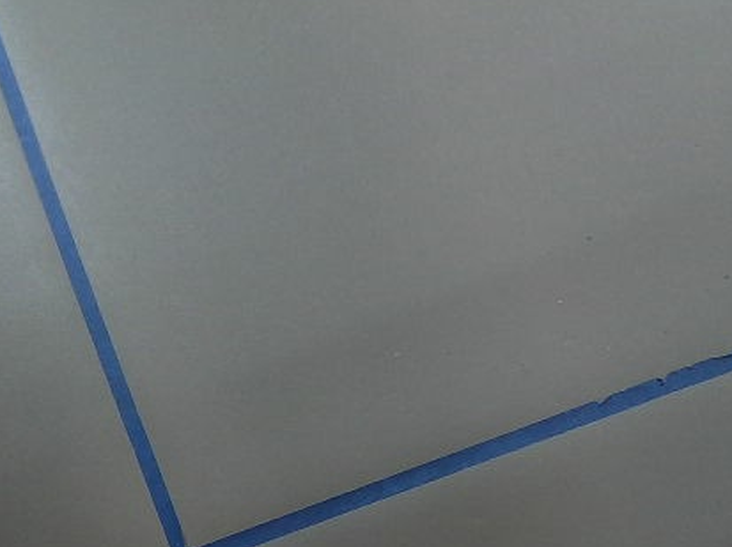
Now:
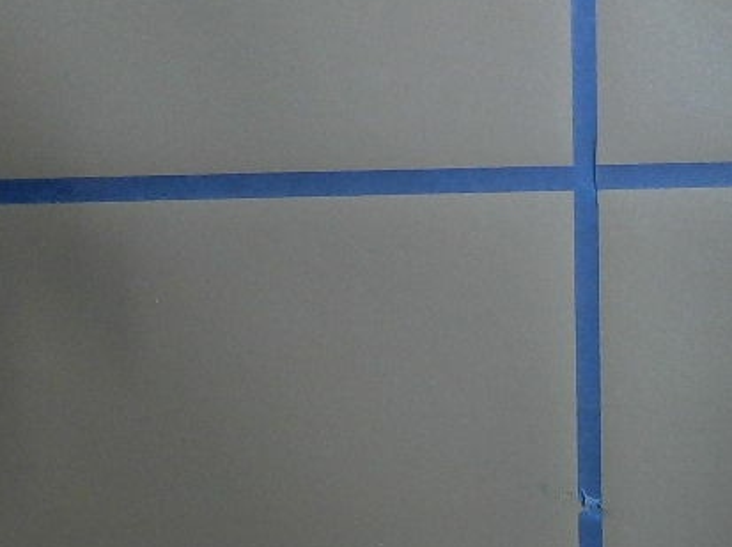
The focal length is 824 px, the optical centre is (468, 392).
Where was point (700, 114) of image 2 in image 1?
[248, 490]
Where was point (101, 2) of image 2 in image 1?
out of view
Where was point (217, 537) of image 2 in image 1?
out of view
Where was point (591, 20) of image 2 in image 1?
[150, 452]
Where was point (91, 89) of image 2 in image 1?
out of view
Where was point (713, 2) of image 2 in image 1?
[229, 409]
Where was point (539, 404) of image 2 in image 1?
out of view
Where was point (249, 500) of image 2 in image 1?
out of view
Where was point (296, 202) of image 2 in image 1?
out of view
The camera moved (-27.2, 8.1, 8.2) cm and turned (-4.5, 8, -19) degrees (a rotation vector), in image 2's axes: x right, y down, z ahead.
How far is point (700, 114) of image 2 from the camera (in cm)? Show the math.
In image 1: (248, 490)
Lens distortion: small
Without the rotation = (248, 490) rotated by (4.5, -8, 19) degrees = (111, 329)
Shift in x = 111 - 700 = -589 px
Pixels from centre = 111 - 468 = -357 px
Depth = (focal length * move right - pixels from centre * move ahead) / shift = (824 * (-27.2) - (-357) * 8.2) / (-589) = (-22412.8 - (-2927.4)) / (-589) = -19485.4 / (-589) = 33.1 cm
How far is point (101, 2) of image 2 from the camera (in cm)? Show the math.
In image 1: out of view, so can't triangulate
Estimated depth ≈ 32.5 cm
